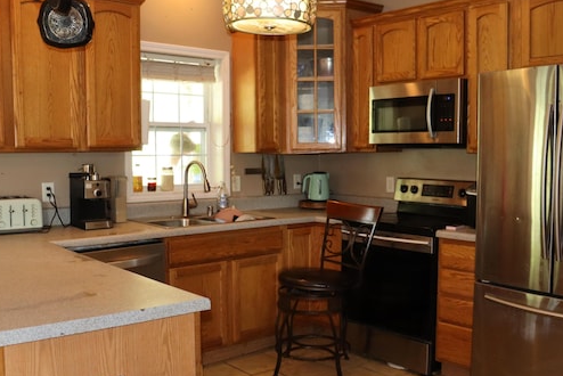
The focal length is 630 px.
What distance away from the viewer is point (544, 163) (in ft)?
9.41

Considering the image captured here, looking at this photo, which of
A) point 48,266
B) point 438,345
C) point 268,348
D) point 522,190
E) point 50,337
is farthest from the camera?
point 268,348

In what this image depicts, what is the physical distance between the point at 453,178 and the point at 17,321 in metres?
3.10

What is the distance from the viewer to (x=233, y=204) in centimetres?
462

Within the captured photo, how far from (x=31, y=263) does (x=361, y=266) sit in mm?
1850

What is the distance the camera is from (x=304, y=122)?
14.8ft

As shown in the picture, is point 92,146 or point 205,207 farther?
point 205,207

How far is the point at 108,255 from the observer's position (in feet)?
11.0

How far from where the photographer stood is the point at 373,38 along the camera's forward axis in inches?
169

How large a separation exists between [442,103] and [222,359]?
6.83 feet

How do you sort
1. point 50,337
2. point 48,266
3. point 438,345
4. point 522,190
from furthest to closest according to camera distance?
point 438,345 → point 522,190 → point 48,266 → point 50,337

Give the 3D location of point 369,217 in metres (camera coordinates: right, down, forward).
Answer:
(0.52, 0.17, 3.68)

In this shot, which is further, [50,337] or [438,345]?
[438,345]

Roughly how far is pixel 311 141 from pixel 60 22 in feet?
8.28

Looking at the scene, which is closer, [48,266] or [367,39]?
[48,266]

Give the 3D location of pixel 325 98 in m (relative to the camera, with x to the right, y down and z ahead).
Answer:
(0.31, -0.63, 4.46)

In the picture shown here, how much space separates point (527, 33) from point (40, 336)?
2.88 m

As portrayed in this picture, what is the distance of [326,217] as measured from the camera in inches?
162

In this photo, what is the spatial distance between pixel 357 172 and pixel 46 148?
2312 mm

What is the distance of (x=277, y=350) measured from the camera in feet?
12.3

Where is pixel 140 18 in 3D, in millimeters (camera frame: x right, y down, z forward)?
(-897, -1080, 4123)

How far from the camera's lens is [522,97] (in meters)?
2.97

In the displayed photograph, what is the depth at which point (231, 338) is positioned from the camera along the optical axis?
395 centimetres
